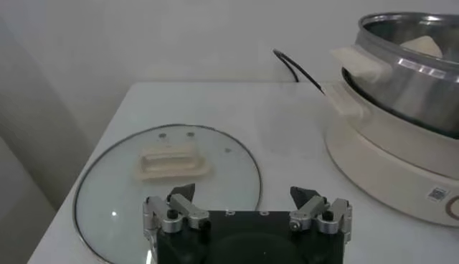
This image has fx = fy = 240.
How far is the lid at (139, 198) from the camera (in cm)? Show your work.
Actual size ≈ 28.2 cm
Edge pixels: (76, 229), (244, 147)
Size in pixels = √((244 - 76)² + (229 - 147)²) = 187 px
Depth = focal length · actual size / size in pixels = 240 · 28.2 / 187 = 36.2 cm
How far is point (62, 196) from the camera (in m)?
0.90
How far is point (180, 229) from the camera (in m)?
0.15
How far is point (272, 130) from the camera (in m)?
0.50
